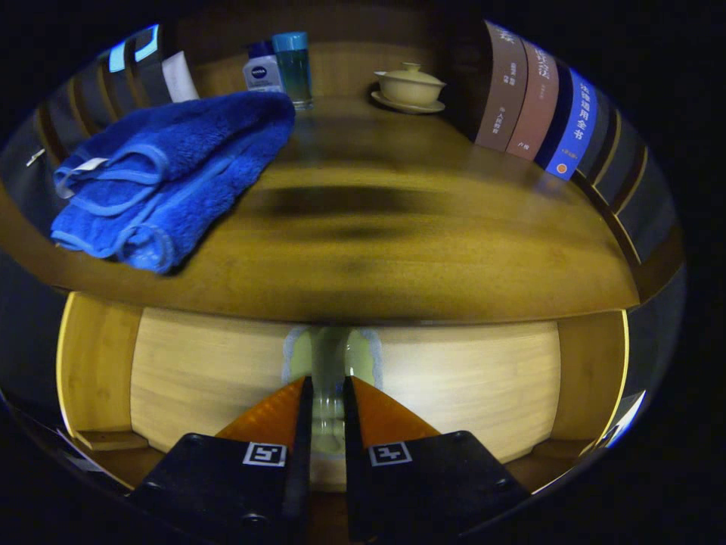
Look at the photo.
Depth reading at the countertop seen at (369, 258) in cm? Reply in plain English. Around 11.4 cm.
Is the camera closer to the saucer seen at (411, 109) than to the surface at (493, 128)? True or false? false
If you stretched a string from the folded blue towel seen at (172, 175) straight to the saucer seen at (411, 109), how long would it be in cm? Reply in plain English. Close to 24.6 cm.
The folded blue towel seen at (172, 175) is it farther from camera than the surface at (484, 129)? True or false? false
